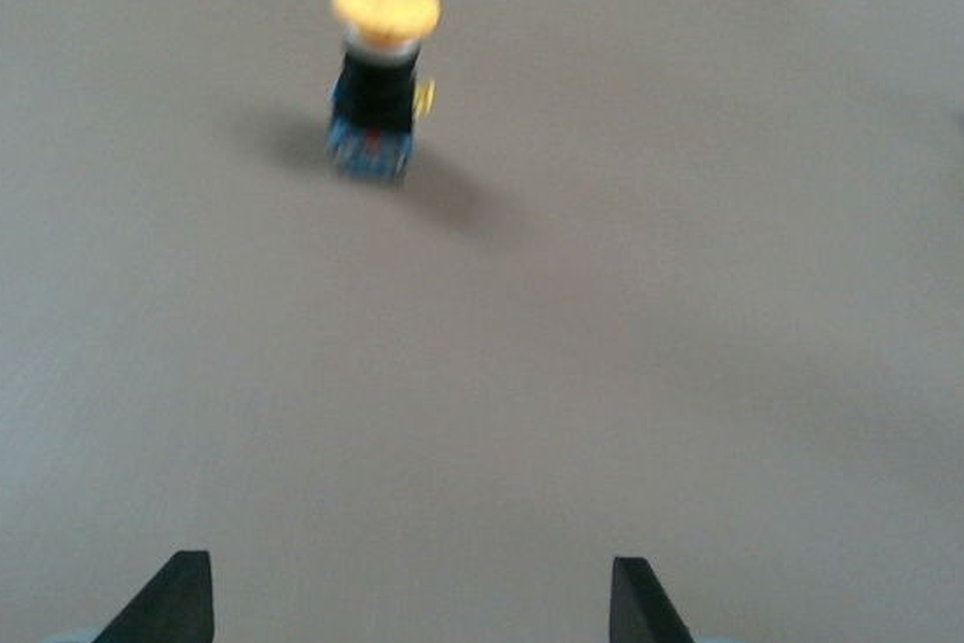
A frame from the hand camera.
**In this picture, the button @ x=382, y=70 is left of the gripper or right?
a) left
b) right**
a)

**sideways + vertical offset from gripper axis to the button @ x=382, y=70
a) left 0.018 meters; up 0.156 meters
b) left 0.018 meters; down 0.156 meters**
a)

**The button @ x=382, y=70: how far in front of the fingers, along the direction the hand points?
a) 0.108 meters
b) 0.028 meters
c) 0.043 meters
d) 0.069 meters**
a)

